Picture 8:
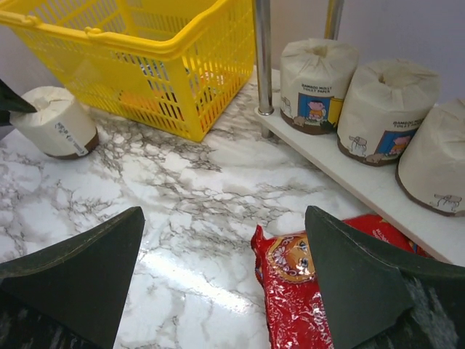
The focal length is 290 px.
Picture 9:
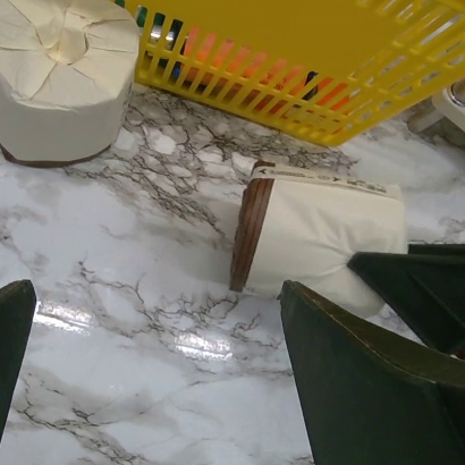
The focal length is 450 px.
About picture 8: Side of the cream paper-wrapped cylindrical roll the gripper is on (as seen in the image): left
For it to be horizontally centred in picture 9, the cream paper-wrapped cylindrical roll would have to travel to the right.
